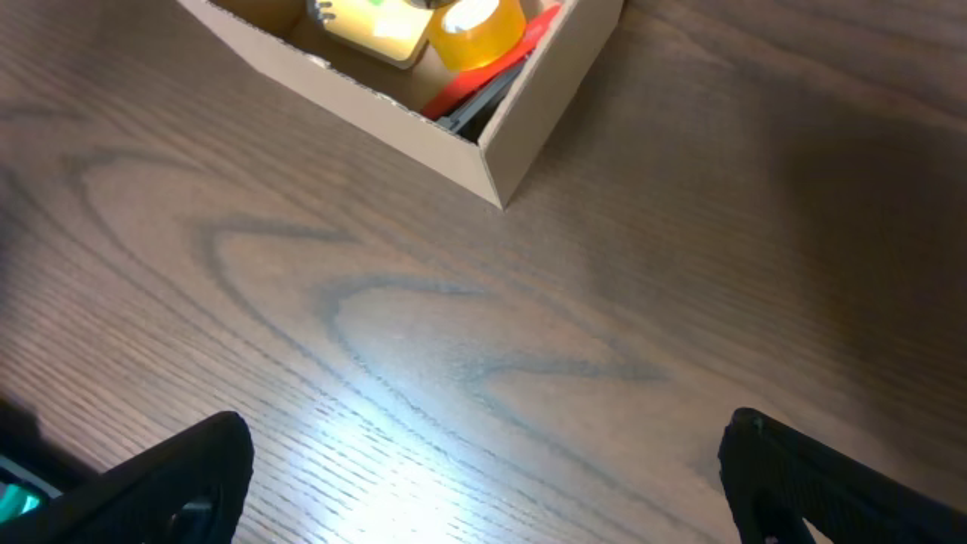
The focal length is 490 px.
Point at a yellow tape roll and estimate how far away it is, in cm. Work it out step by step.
Pixel: (478, 24)
Opposite edges: (429, 35), (522, 35)
Apparent span = 522 − 429 = 93 px
Physical span ≈ 5.1 cm
Distance = focal length × physical span ÷ apparent span = 490 × 5.1 ÷ 93 = 26.9 cm
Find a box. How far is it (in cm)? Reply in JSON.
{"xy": [280, 46], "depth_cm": 20.9}
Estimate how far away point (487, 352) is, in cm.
28.2
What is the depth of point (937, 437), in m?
0.247
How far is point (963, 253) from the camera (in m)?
0.255
